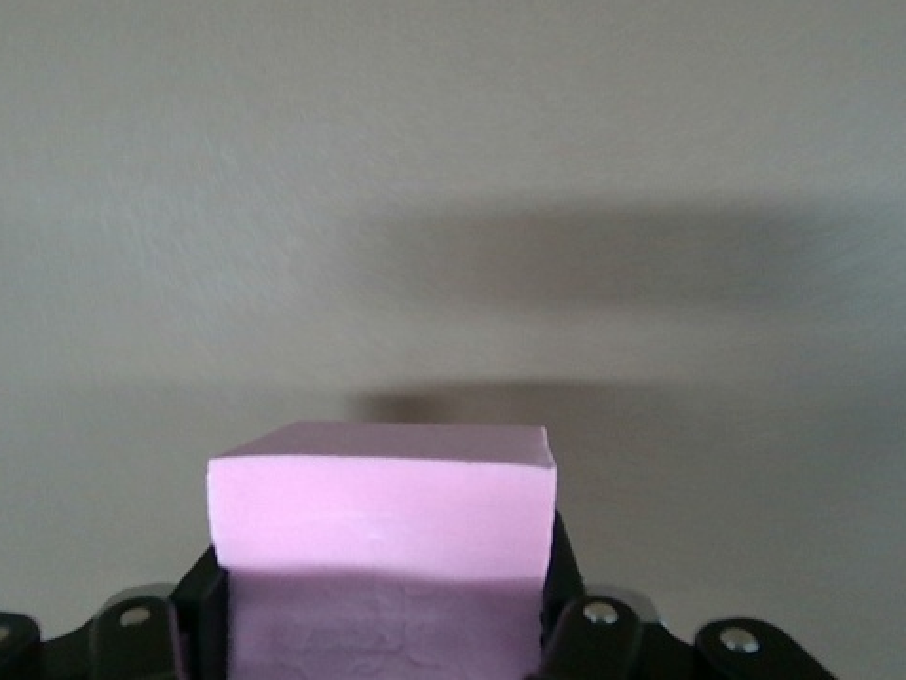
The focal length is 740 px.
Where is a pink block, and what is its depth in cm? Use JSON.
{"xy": [382, 549], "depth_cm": 12.5}
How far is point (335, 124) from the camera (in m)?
0.216
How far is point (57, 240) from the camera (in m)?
0.224
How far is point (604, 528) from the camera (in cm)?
21.7
